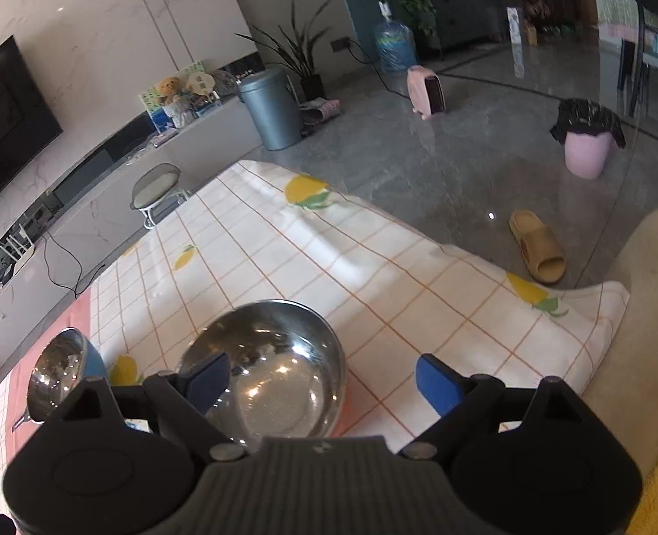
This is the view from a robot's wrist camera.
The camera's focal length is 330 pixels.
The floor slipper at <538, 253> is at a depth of 675 mm.
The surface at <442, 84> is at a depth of 1699 mm.
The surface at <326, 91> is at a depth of 2013 mm.
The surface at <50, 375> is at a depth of 276 mm.
